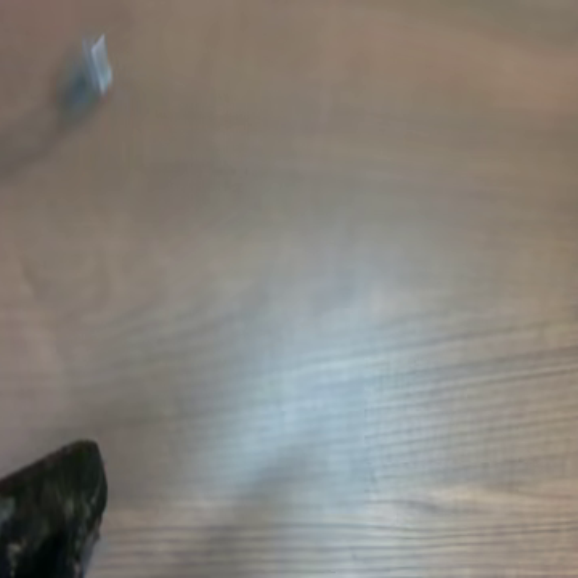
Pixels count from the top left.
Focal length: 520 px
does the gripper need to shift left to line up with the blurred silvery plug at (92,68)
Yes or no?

yes

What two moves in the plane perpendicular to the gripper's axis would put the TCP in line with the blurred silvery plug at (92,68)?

left by 0.186 m; up by 0.053 m

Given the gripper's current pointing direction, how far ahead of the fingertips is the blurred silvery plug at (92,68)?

0.310 m

